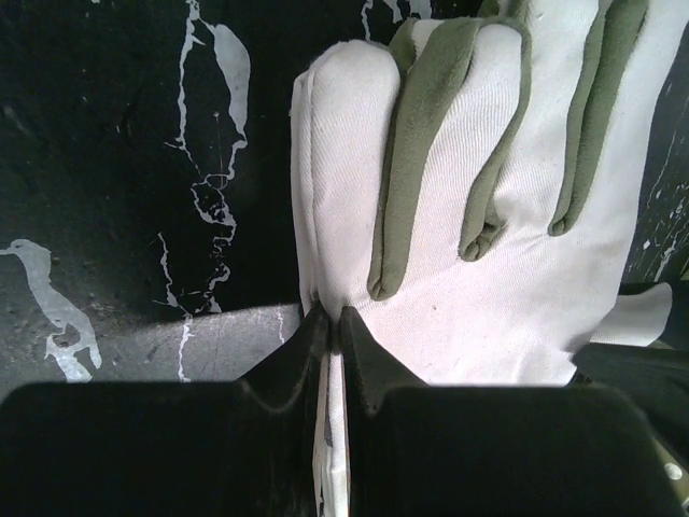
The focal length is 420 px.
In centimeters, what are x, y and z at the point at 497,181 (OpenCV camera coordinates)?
(5.4, -2.7, 14.0)

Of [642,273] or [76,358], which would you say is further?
[642,273]

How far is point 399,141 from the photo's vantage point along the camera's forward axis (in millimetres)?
114

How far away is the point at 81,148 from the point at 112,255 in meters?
0.030

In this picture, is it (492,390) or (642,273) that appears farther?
(642,273)

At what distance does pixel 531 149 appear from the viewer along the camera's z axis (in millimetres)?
139

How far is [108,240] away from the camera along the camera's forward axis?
0.374 ft

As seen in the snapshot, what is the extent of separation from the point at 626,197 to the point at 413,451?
0.565 ft

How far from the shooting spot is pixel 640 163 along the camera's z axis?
15.6 cm

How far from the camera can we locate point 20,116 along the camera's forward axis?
94 millimetres

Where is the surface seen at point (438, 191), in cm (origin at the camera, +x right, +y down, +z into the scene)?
(3.2, -2.2, 13.0)

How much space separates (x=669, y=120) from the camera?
214 mm

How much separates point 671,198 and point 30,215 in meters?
0.317

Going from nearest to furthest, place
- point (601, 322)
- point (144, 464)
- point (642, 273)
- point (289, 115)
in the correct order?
1. point (144, 464)
2. point (289, 115)
3. point (601, 322)
4. point (642, 273)

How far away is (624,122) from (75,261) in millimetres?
178

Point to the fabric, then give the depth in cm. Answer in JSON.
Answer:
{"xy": [484, 292], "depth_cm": 17.1}

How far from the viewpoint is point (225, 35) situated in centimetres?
10.5

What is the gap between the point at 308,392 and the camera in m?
0.078
